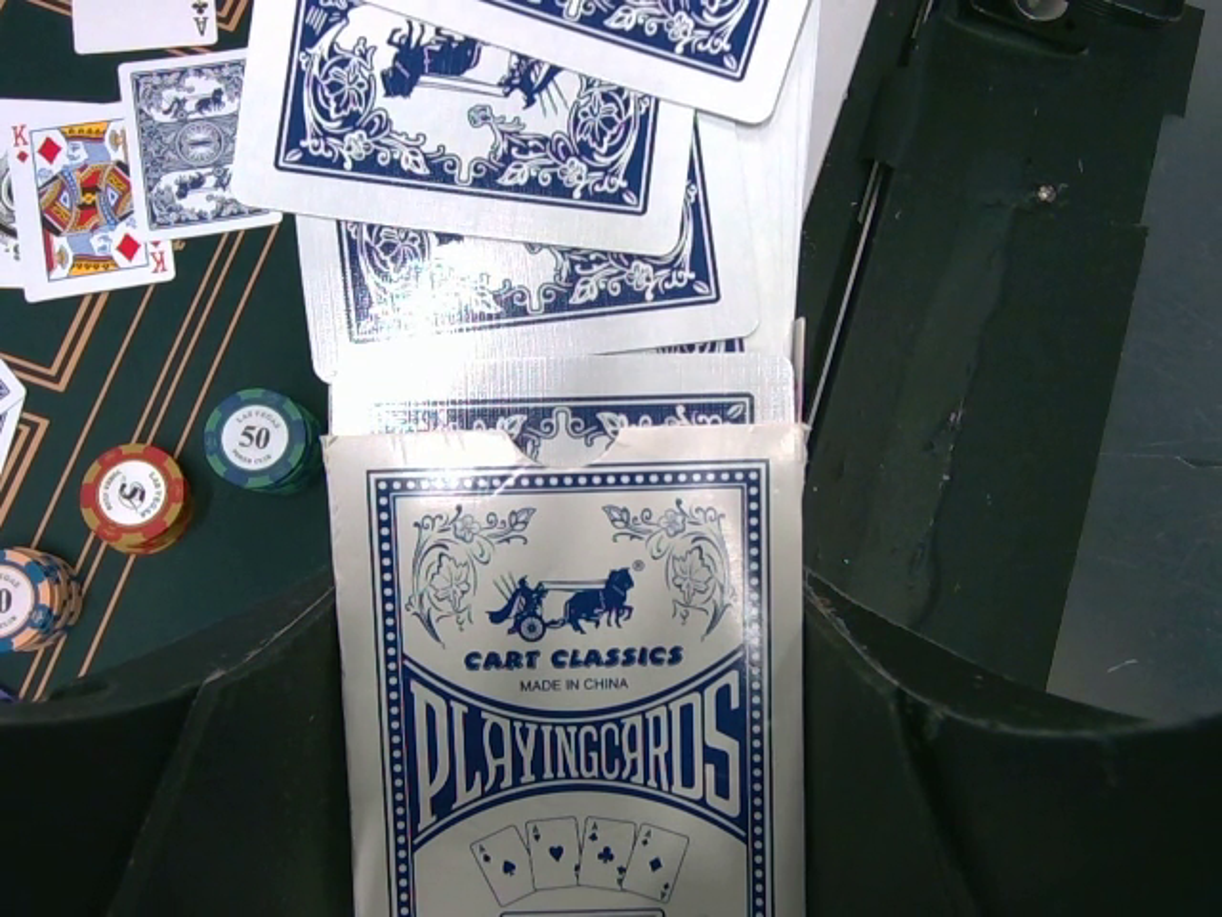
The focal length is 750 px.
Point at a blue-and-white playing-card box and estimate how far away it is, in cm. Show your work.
Pixel: (569, 640)
Opposite edges: (344, 670), (800, 670)
Size in the image = 800 - 344 = 456 px
Physical size ≈ 5.8 cm
Depth = focal length * physical size / size in the image = 750 * 5.8 / 456 = 9.5 cm
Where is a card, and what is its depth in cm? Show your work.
Pixel: (384, 119)
Opposite edges: (245, 96), (687, 156)
Size in the image = sqrt((687 - 245)^2 + (156 - 96)^2) = 446 px
Physical size ≈ 6.2 cm
Depth = focal length * physical size / size in the image = 750 * 6.2 / 446 = 10.4 cm
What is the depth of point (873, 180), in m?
0.371
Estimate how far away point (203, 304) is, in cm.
32.9
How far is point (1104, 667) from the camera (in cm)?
34.1
